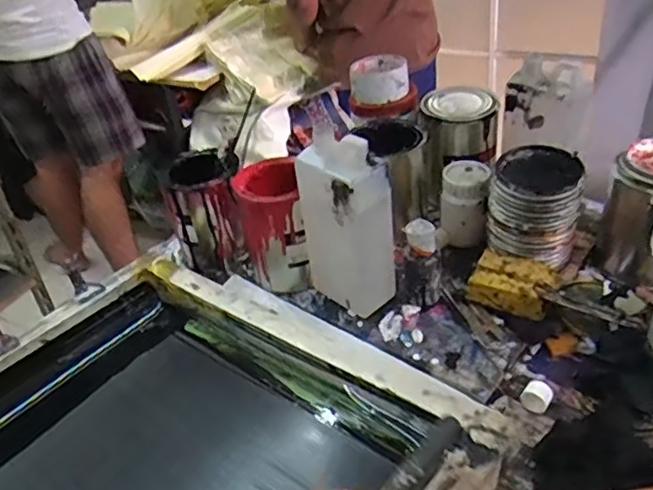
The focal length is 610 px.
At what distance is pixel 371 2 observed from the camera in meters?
1.430

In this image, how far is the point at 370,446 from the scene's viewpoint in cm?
56.1

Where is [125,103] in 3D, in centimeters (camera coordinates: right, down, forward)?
(-62.4, -43.8, 189.8)

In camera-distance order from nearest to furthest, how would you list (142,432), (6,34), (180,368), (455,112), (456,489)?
1. (456,489)
2. (142,432)
3. (180,368)
4. (455,112)
5. (6,34)

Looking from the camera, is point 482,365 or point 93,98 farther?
point 93,98

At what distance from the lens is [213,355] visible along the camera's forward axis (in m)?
0.712

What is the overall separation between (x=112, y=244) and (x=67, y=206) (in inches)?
12.63

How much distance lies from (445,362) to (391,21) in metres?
1.017

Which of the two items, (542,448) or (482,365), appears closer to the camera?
(542,448)

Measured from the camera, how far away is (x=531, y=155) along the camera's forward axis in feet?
2.487

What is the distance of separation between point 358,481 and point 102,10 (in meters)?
1.916

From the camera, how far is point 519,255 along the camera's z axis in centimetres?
74.4

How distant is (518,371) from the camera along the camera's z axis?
0.670m

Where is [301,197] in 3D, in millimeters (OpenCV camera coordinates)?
(-30, -56, 710)

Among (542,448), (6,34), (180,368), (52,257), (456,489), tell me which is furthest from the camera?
(52,257)

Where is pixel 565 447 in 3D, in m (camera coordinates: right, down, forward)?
(0.223, 0.189, 0.559)

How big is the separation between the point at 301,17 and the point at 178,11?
55.4 centimetres

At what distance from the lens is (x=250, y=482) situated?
1.822 ft

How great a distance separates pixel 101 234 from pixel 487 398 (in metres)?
1.720

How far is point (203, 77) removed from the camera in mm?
1753

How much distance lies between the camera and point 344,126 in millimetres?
872

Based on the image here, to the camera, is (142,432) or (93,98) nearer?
(142,432)

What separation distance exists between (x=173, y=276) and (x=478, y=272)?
0.394m
